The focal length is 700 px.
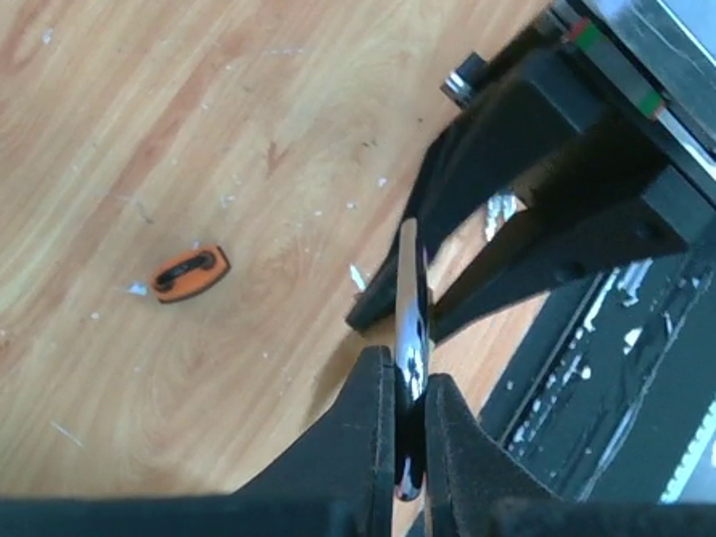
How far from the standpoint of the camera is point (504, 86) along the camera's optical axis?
17.3cm

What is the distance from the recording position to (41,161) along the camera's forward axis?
43.1 centimetres

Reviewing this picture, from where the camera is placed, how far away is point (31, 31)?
436 mm

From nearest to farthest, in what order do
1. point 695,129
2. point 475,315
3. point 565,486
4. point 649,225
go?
point 695,129 < point 649,225 < point 475,315 < point 565,486

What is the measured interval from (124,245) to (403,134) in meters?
0.19

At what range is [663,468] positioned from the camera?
0.47 meters

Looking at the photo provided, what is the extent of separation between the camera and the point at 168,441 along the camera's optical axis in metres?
0.43

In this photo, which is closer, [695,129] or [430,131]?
[695,129]

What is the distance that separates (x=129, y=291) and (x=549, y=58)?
331 mm

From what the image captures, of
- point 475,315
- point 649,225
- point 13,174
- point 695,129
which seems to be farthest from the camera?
point 13,174

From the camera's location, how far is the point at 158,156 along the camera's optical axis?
440mm

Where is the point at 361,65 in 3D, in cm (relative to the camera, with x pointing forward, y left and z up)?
(46.3, -0.3, 13.3)

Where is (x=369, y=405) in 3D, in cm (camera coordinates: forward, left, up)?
(11.4, -0.2, -2.3)

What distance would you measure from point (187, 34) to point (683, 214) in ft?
1.19

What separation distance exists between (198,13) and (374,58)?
113mm

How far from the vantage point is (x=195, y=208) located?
0.44 metres

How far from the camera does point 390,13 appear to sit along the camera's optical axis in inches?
18.42

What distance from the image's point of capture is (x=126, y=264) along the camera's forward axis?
434 millimetres

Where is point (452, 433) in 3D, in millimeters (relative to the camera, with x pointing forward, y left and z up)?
(102, -14, -24)

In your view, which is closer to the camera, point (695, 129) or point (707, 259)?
point (695, 129)

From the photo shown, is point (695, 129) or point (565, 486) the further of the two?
point (565, 486)

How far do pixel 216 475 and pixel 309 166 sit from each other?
20.2 centimetres

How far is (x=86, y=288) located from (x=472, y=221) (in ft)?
0.80
